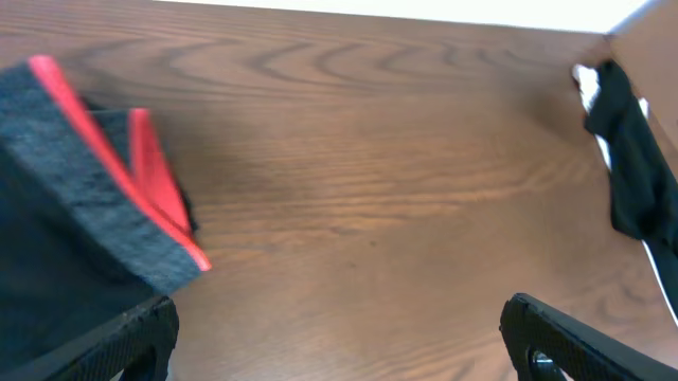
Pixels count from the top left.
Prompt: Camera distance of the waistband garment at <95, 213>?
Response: 0.24 metres.

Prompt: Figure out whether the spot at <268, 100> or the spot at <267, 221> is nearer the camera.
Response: The spot at <267, 221>.

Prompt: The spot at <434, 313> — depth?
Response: 0.41 metres.

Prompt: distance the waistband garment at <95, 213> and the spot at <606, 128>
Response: 0.85 metres.

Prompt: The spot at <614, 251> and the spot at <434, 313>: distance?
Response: 0.38 metres.

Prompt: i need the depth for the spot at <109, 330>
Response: 0.07 metres.

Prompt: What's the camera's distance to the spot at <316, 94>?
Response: 0.47 metres.

